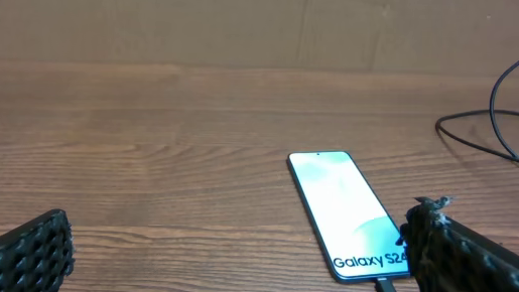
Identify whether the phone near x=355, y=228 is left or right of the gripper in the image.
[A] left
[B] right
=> [B] right
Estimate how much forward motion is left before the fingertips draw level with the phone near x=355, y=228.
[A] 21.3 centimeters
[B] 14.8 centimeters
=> [B] 14.8 centimeters
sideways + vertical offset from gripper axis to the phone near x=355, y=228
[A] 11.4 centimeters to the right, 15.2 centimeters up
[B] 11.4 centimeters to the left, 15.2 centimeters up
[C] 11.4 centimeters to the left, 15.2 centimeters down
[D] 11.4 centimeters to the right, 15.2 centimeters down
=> [D] 11.4 centimeters to the right, 15.2 centimeters down
